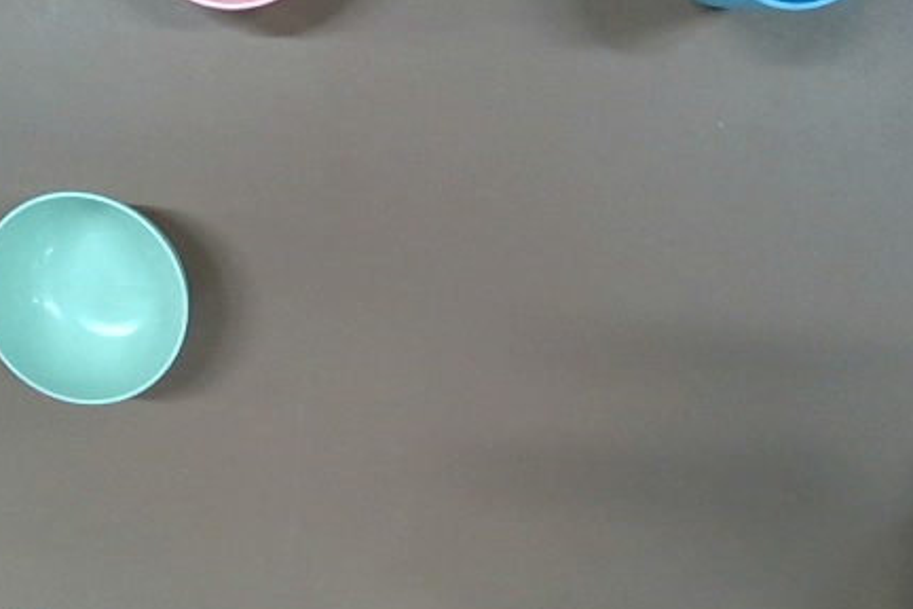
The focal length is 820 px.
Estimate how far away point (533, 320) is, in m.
0.545
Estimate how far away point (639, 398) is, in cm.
55.4
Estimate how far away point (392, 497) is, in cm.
58.7
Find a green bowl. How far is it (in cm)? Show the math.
Location: (79, 284)
Edge pixels: (81, 193), (81, 402)
Size in the image = 402 - 193 = 209 px
Physical size ~ 13.6 cm
Depth = focal length * physical size / size in the image = 820 * 13.6 / 209 = 53.4 cm
